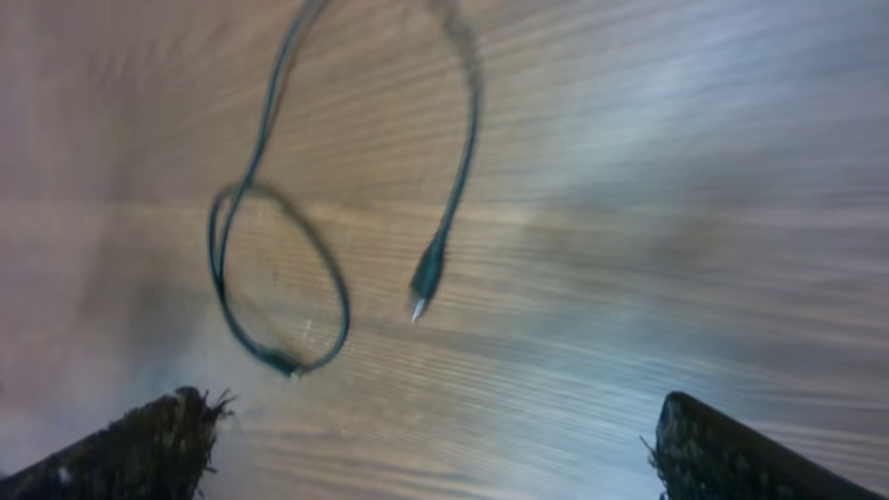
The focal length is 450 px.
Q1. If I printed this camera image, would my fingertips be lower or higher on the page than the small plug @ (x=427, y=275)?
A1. Lower

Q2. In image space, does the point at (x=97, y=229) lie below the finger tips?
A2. No

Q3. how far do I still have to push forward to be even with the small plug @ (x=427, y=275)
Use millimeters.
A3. About 157mm

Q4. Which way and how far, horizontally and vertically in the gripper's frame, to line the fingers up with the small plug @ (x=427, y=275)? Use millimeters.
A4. Left by 9mm, down by 51mm

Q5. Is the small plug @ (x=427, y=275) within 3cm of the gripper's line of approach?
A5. No

